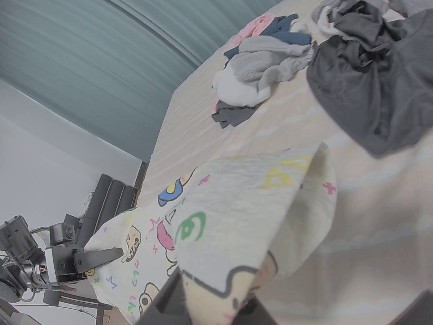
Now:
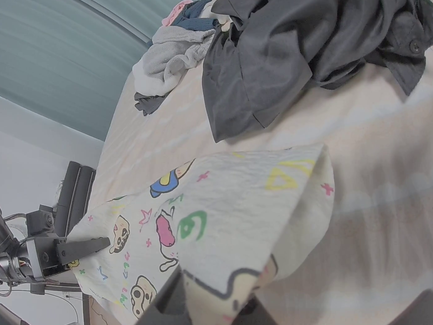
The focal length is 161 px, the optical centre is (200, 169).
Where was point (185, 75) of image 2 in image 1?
[277, 88]
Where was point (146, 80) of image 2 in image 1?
[238, 88]
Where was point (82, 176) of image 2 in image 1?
[113, 190]
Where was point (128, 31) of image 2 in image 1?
[173, 48]
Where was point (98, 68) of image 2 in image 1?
[140, 84]
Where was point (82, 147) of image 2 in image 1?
[115, 161]
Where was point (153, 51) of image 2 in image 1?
[245, 58]
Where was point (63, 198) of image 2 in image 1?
[91, 210]
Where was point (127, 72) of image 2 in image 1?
[169, 90]
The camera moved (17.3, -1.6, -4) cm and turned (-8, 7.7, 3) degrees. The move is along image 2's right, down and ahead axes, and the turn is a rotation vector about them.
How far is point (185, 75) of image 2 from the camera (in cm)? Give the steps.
In image 1: (277, 88)
Lens distortion: too large to triangulate
Estimated depth ≈ 37.7 cm
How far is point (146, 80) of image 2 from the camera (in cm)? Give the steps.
In image 1: (238, 88)
Lens distortion: too large to triangulate
Estimated depth ≈ 37.5 cm
